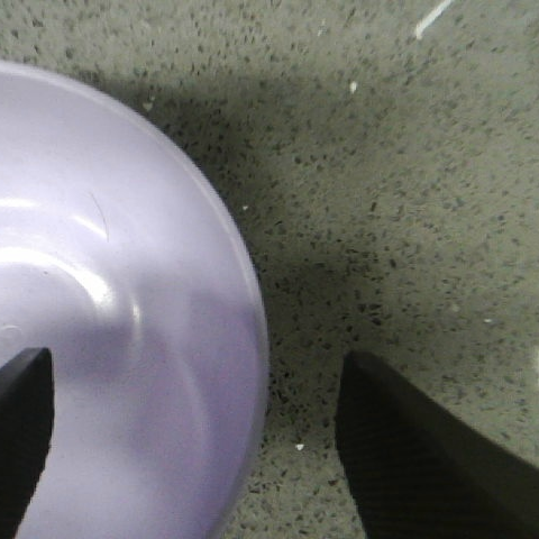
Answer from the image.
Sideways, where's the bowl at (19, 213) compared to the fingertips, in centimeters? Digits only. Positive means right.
-5.2
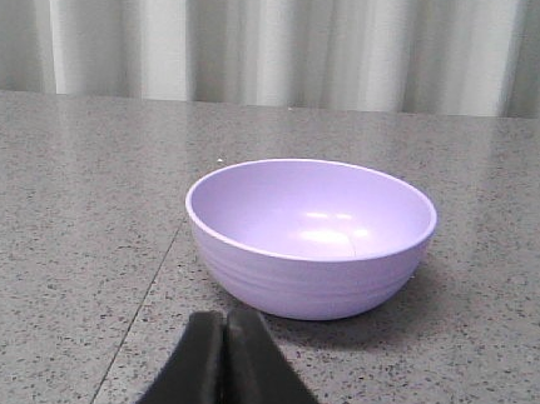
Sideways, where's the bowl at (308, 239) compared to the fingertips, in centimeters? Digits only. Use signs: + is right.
+5.5
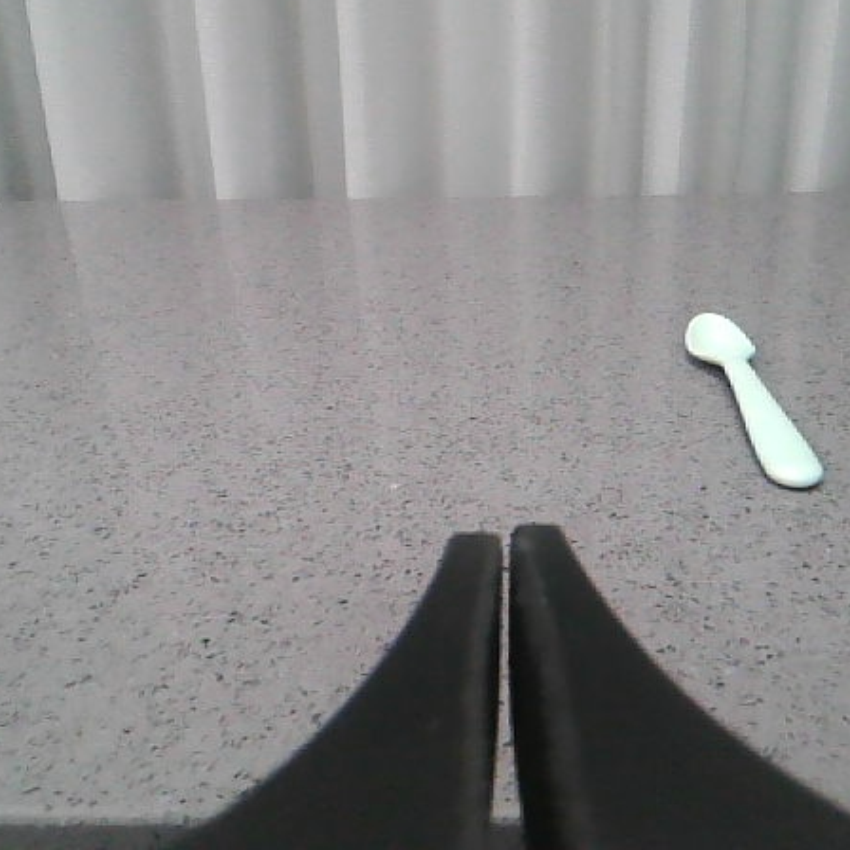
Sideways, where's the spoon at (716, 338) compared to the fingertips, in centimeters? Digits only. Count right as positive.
+11.6
